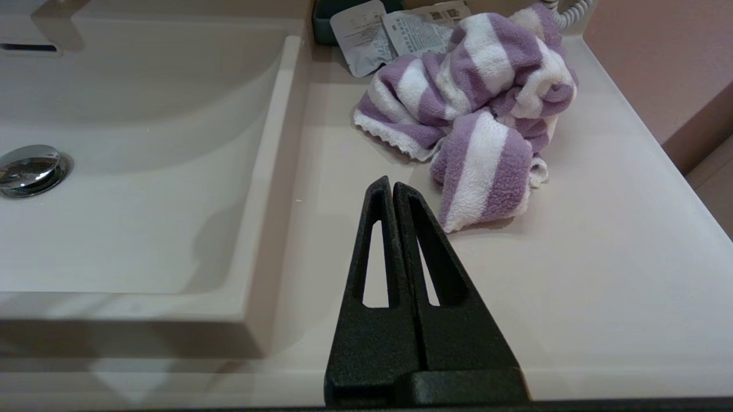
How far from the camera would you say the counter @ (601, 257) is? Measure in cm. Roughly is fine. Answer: approx. 29 centimeters
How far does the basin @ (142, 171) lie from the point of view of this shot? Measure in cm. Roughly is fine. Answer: approx. 38 centimeters
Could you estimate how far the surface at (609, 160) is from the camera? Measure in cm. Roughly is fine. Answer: approx. 35 centimeters
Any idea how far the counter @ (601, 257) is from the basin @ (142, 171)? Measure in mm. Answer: approx. 434 millimeters
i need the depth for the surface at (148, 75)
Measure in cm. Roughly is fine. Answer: approx. 40 centimeters
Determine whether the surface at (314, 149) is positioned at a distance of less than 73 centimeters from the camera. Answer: yep
